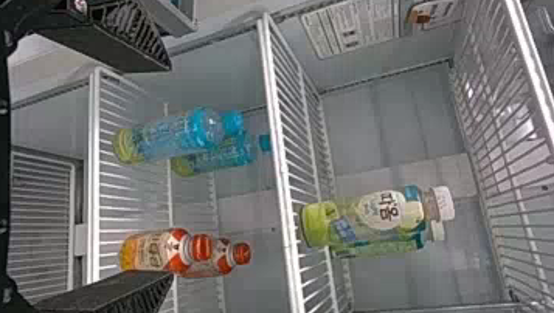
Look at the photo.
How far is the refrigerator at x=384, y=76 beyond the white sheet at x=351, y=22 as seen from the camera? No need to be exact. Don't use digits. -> seven inches
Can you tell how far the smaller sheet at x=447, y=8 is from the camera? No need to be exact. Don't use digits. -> twenty inches
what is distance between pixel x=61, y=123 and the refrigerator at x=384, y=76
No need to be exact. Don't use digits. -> twenty-seven inches
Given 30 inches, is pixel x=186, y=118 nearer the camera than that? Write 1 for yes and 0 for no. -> 1
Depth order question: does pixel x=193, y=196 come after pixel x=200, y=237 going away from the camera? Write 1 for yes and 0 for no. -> 1
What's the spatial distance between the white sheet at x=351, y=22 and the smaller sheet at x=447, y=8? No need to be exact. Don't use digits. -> six inches
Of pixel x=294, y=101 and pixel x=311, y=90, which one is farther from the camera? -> pixel x=311, y=90
